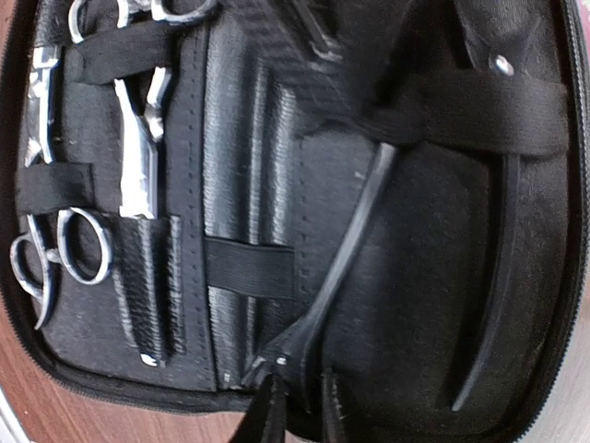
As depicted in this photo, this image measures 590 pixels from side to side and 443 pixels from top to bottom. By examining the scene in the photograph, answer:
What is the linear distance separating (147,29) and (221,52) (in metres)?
0.028

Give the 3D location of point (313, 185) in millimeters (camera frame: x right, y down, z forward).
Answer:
(4, -10, 89)

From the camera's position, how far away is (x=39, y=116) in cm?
8.6

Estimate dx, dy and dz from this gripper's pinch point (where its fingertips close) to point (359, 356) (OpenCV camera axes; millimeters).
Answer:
(17, -12, -3)

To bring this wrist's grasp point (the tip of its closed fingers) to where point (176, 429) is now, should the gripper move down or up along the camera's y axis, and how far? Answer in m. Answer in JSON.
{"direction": "down", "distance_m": 0.047}

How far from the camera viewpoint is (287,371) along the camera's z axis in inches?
3.47

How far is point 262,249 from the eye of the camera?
0.312 ft

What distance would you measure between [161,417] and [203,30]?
16.3 cm

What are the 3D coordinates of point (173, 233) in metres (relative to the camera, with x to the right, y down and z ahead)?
(-0.042, 0.004, 0.098)

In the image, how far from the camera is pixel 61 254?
3.63 inches

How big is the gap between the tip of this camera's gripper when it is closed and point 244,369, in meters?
0.024

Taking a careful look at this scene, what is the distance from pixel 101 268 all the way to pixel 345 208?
0.275ft

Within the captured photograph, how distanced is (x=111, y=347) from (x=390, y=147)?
0.125 metres

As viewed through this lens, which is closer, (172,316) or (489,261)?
(489,261)

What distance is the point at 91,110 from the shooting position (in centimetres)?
9.0

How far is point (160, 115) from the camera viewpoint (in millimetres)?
92

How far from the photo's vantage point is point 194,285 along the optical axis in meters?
0.100

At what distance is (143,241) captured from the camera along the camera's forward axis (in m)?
0.095

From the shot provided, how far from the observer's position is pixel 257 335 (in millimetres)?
98

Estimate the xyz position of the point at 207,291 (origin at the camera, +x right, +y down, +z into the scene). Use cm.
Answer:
(-3.1, 2.4, 10.0)

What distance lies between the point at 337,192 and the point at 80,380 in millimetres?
133

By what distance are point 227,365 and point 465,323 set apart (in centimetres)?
8.3

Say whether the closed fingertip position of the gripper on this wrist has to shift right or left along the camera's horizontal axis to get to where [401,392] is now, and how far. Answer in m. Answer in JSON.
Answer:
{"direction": "right", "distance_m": 0.031}

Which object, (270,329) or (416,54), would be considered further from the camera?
(270,329)
